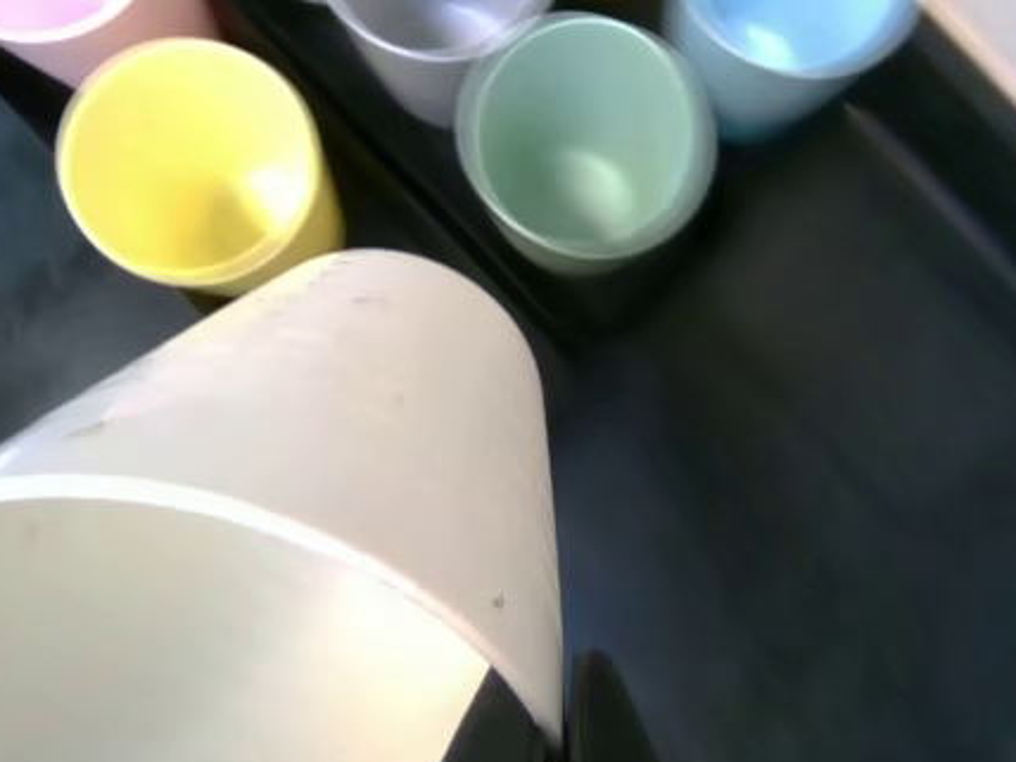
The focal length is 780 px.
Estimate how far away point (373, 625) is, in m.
0.14
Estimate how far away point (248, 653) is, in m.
0.13
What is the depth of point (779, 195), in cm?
33.0
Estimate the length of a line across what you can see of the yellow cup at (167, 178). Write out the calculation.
Real span ≈ 7.7 cm
Edges: (76, 222), (310, 112)
Span in pixels = √((310 - 76)² + (222 - 112)²) = 259 px
